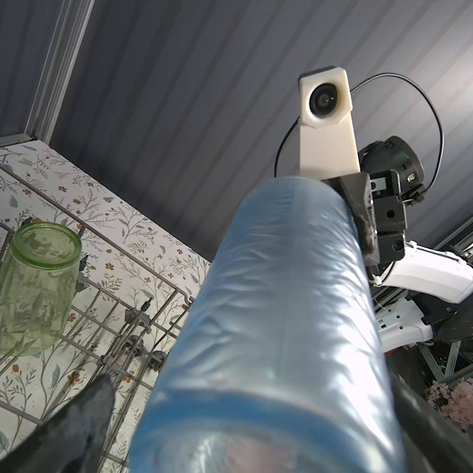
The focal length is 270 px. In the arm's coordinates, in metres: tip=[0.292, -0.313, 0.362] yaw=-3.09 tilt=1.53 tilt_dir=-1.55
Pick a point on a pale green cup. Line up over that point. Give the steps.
Pale green cup: at (37, 287)
Spot straight below the gripper: below the image
Offset right in the image ~ -0.125 m
Offset up in the image ~ 0.151 m
Image right, in the arm's axes = (cos(yaw), sin(yaw)) = (cos(-3.09), sin(-3.09)) = (-0.999, -0.052)
Image up, in the arm's axes = (-sin(yaw), cos(yaw)) = (0.052, -0.999)
Move = offset right * image right + offset up * image up = -0.125 * (-0.999, -0.052) + 0.151 * (0.052, -0.999) = (0.133, -0.144) m
New position = tip + move = (0.292, -0.313) + (0.133, -0.144) = (0.425, -0.457) m
Distance to move = sqrt(0.133**2 + (-0.144)**2) = 0.196 m
Lined up to begin with (within 0.02 m)? 0.196 >= 0.02, so no
